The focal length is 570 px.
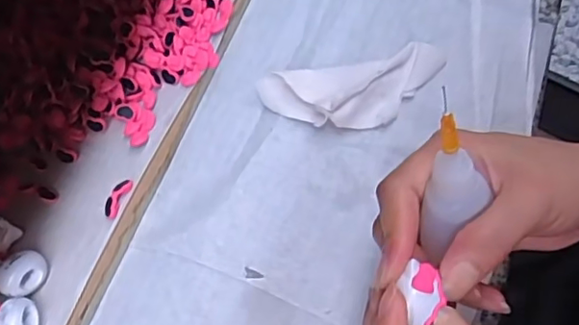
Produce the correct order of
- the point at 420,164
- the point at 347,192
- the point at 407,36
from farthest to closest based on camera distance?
the point at 407,36 → the point at 347,192 → the point at 420,164

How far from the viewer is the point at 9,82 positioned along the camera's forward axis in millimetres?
342

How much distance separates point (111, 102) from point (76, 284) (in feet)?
0.350

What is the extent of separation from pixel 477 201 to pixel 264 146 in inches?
5.99

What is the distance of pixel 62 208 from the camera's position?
32.5cm

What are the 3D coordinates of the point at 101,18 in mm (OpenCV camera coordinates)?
(-115, -88, 350)

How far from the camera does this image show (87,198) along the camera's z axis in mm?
326

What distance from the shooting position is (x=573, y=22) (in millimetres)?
1157

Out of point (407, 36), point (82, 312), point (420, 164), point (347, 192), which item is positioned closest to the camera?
point (420, 164)

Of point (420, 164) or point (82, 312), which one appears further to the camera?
point (82, 312)

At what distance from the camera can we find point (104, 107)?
1.120ft

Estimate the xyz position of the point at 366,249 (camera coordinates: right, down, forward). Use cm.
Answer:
(4.4, 4.9, 32.2)

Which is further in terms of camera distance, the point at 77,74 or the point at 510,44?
the point at 510,44

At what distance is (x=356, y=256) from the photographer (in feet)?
1.056

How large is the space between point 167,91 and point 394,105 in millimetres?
139

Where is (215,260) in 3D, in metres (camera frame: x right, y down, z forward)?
(-0.042, 0.055, 0.323)

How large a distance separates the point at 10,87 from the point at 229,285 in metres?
0.176

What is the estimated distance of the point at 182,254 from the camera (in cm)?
32.5

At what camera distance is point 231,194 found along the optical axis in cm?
33.5

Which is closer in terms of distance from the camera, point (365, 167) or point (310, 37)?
point (365, 167)

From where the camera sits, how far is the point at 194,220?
0.331m

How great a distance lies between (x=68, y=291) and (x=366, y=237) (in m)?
0.165

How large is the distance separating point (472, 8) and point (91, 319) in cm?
30.5
